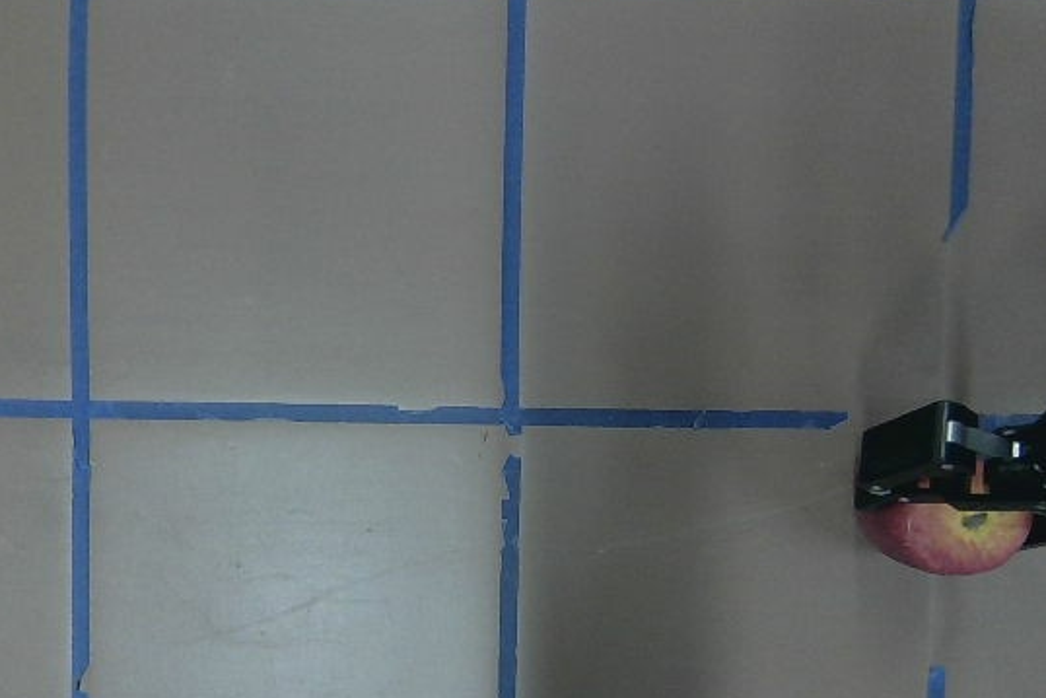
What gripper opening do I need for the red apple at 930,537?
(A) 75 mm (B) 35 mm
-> B
